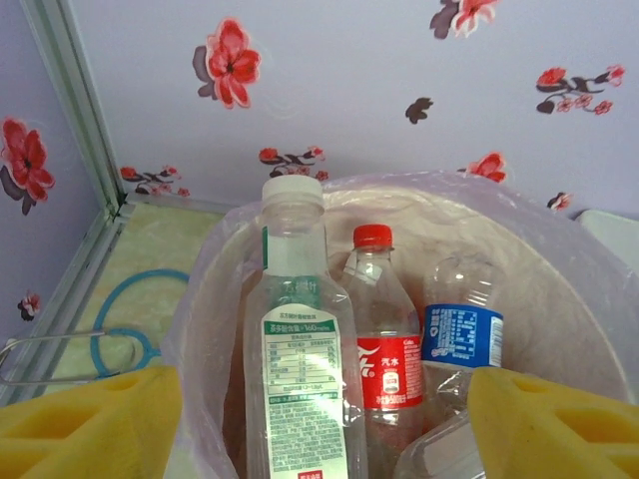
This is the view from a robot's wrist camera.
If you read the image row by row starting at the top edge, which of the red-capped bottle at column 386, row 319 or the red cap at column 366, row 235 comes up first?
=> the red cap
If your eyes travel up the frame, which of the red-capped bottle at column 386, row 319 or the red cap at column 366, row 235 is the final one they meet?
=> the red cap
If the gripper sweeps from the far left of the camera view to the far right, does it pass the red-capped bottle at column 386, row 319 after or before passing its current position?
=> after
